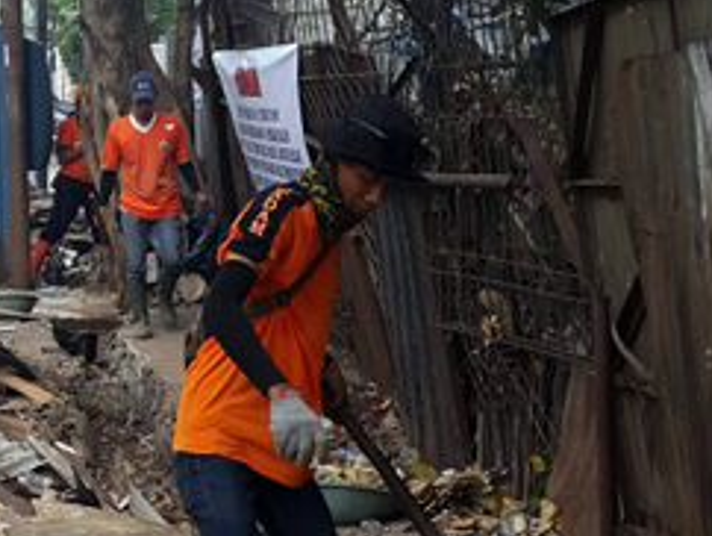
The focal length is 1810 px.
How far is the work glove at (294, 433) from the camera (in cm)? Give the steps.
Edges: (296, 391), (296, 466)
True size ≈ 19.6 cm
Size in the image = 466 − 391 = 75 px
Depth = focal length × true size ÷ size in the image = 1810 × 19.6 ÷ 75 = 473.0 cm
